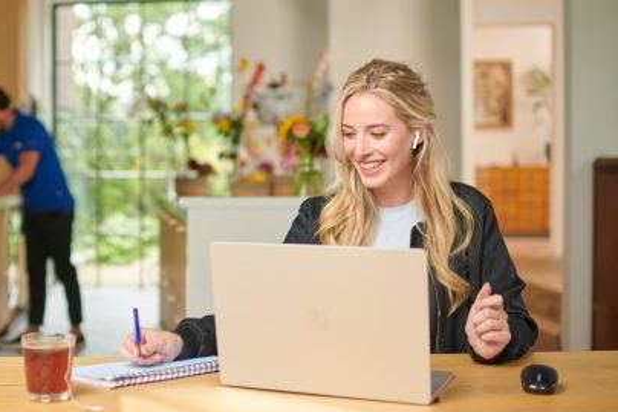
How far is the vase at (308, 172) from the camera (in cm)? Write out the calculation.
Opposite edges: (308, 154), (308, 196)
Actual size ≈ 16.1 cm
Apparent size = 196 − 154 = 42 px
Focal length ≈ 1130 px
Depth = focal length × actual size ÷ apparent size = 1130 × 16.1 ÷ 42 = 433.2 cm
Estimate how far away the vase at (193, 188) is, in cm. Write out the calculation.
Opposite edges: (174, 187), (208, 185)
Actual size ≈ 14.7 cm
Apparent size = √((208 − 174)² + (187 − 185)²) = 34 px
Depth = focal length × actual size ÷ apparent size = 1130 × 14.7 ÷ 34 = 488.6 cm
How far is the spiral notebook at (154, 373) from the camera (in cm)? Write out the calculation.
Opposite edges: (73, 379), (219, 364)
Actual size ≈ 22.7 cm
Apparent size = √((219 − 73)² + (379 − 364)²) = 147 px
Depth = focal length × actual size ÷ apparent size = 1130 × 22.7 ÷ 147 = 174.5 cm
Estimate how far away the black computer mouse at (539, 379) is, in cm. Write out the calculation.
Opposite edges: (520, 379), (558, 379)
Actual size ≈ 5.4 cm
Apparent size = 558 − 520 = 38 px
Depth = focal length × actual size ÷ apparent size = 1130 × 5.4 ÷ 38 = 160.6 cm
